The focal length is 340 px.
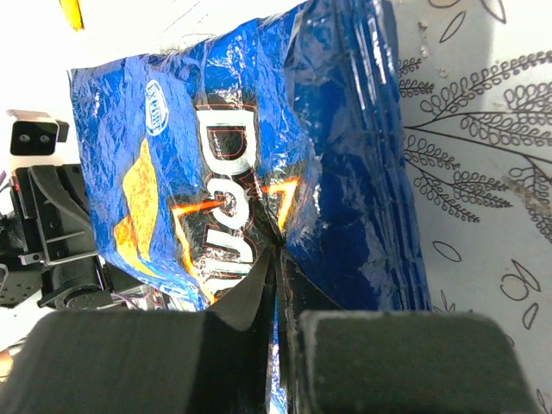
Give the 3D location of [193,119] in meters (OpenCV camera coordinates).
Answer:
(-0.038, -0.040, 0.148)

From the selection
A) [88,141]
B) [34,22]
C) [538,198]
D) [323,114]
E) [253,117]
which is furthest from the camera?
[34,22]

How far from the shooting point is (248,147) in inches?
5.08

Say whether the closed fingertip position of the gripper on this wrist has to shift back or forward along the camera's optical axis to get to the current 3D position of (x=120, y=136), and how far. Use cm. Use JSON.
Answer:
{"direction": "forward", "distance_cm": 6.7}

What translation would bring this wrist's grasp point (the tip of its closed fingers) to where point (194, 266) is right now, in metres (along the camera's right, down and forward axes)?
(-0.042, 0.010, 0.021)

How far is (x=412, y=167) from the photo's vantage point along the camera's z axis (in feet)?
0.293

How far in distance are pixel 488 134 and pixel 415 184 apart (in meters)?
0.022

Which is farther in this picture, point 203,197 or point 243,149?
point 203,197

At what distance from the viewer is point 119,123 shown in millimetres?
214

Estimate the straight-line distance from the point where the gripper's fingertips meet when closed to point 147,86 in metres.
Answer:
0.113

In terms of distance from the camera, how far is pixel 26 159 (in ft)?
1.178

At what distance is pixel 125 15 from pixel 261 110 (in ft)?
0.906

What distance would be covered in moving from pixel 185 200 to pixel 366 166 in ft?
0.341

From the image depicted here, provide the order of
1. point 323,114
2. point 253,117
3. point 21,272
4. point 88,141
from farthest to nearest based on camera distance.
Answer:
point 21,272 → point 88,141 → point 253,117 → point 323,114

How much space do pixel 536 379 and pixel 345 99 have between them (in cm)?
8.0

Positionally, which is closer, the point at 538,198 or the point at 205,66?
the point at 538,198

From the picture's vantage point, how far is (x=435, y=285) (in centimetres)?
9.3

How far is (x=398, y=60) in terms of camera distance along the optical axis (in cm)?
8.3

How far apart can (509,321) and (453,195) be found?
0.104 ft

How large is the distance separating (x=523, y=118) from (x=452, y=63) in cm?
1.9

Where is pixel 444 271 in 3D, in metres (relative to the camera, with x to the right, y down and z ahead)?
(0.044, 0.016, 0.089)

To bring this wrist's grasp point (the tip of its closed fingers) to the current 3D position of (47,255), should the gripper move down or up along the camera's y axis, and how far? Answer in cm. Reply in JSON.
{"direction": "down", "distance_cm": 2.7}

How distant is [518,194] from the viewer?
0.069m

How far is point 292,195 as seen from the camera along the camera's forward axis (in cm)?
11.4

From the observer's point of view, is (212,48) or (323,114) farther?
(212,48)

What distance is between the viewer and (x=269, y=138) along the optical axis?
118 millimetres

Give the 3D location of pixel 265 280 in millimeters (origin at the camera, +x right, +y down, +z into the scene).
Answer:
(-4, 21, 100)
